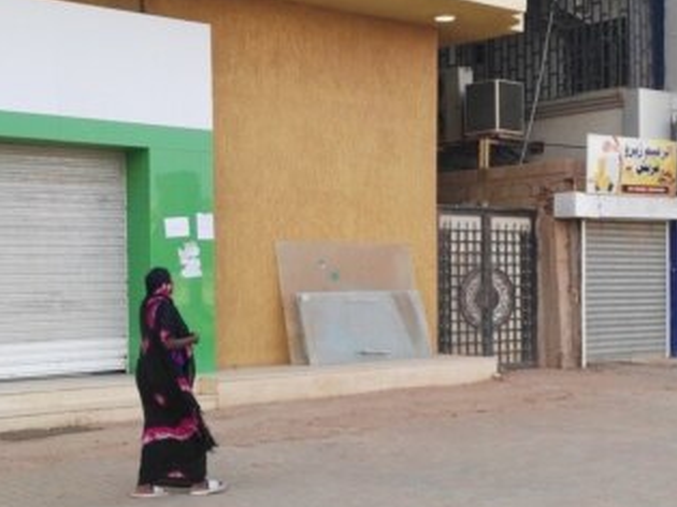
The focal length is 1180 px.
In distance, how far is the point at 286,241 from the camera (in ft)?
45.5

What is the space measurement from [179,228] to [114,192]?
798 mm

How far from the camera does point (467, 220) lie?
16.1 m

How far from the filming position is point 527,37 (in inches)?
792

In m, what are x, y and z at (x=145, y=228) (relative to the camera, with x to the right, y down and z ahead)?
(-2.01, -0.26, 12.29)

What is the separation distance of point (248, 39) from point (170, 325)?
245 inches

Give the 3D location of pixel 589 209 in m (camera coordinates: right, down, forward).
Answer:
(3.52, -0.62, 16.49)

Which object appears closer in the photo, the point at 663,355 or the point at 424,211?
the point at 424,211

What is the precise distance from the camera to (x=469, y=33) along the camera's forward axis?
16.1 metres

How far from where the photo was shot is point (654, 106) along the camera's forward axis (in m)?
18.4

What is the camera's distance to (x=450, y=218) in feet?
52.0

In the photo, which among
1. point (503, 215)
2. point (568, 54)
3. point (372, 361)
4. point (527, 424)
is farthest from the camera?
point (568, 54)

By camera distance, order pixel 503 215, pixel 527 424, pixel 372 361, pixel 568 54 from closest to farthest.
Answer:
pixel 527 424 → pixel 372 361 → pixel 503 215 → pixel 568 54

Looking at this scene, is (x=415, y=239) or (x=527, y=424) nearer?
(x=527, y=424)

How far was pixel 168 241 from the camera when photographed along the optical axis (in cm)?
1237

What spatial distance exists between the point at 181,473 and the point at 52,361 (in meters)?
4.38

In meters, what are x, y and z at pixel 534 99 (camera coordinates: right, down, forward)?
(3.28, -2.58, 19.67)

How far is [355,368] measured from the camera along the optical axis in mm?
13302

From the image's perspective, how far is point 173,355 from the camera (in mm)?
8018

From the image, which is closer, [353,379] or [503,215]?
[353,379]

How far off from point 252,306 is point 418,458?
4.58 m

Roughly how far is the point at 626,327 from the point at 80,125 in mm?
9299

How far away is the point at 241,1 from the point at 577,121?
760cm
